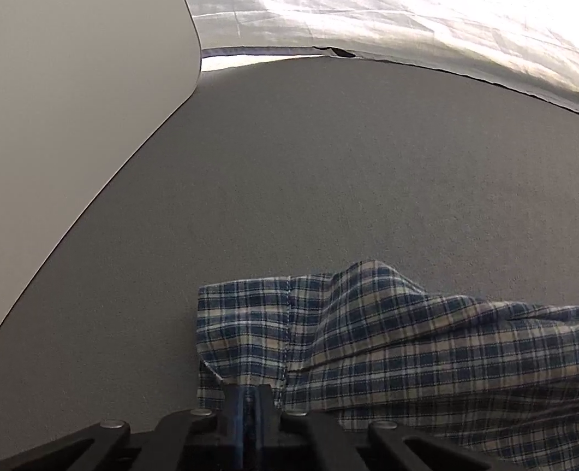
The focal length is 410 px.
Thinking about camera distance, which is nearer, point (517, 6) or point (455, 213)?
point (455, 213)

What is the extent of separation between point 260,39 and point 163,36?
0.104 m

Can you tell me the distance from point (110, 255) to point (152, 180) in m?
0.063

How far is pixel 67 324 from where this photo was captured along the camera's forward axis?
18.4cm

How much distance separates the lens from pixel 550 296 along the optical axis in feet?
0.598

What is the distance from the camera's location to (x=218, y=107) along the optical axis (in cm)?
31.2

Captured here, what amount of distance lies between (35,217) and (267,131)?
163mm

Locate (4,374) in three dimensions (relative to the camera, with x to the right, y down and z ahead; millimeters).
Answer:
(-146, 67, 165)

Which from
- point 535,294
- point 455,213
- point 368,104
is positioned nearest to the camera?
point 535,294

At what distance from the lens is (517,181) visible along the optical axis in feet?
0.795

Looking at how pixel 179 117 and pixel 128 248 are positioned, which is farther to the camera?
pixel 179 117

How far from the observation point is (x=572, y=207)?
0.228 metres

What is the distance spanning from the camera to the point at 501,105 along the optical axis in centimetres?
31.3

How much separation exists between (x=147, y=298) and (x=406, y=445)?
14.8 cm

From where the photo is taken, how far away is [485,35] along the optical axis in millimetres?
331

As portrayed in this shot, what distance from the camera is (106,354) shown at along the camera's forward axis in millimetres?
171

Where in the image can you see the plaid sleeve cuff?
(245,333)

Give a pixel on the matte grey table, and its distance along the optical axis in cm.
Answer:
(359, 174), 24.6 cm

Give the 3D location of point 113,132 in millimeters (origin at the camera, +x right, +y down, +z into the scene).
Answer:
(-118, -74, 258)
